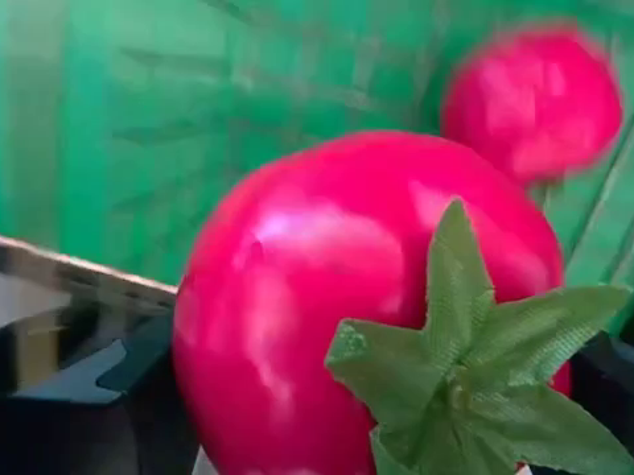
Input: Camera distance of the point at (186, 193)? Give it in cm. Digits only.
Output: 25.8
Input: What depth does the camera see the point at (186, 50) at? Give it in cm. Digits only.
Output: 22.4
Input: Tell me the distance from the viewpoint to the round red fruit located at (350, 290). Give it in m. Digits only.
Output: 0.069
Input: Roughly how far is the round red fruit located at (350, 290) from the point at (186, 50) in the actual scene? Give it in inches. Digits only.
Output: 7.9
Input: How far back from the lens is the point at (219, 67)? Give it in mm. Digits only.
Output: 228
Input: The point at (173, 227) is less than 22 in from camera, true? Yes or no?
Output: Yes.
